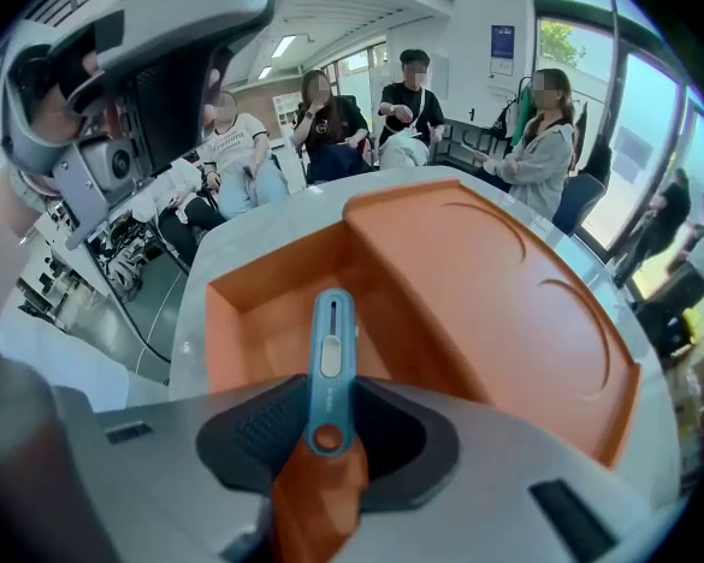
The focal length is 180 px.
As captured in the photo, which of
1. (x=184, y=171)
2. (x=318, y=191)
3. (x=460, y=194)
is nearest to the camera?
(x=460, y=194)

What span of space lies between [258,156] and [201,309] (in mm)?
1188

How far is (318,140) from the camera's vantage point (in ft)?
3.583

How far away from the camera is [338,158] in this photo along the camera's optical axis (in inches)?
38.53

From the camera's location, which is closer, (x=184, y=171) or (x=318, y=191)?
(x=318, y=191)

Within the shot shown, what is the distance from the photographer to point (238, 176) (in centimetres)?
92.6

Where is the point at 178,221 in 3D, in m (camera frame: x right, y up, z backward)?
(-1.071, 0.392, -0.825)

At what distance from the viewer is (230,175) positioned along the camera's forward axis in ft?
2.985

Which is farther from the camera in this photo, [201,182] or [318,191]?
[201,182]

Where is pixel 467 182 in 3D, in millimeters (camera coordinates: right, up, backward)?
(264, 225, -354)

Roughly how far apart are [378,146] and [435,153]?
186.3 cm

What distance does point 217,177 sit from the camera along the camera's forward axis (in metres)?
0.909

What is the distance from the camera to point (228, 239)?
254 millimetres

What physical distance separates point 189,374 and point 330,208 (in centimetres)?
29.1

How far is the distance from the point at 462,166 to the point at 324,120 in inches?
79.15

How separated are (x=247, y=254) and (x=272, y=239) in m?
0.041

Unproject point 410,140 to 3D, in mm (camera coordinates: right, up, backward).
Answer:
(395, 912, -999)

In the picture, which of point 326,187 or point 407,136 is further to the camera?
point 407,136

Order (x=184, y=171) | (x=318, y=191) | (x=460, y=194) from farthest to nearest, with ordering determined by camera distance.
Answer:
1. (x=184, y=171)
2. (x=318, y=191)
3. (x=460, y=194)

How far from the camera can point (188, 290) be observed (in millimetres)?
192

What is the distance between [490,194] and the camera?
1.049ft

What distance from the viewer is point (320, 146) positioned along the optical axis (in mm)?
1058

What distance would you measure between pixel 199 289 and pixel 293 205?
20.8 cm
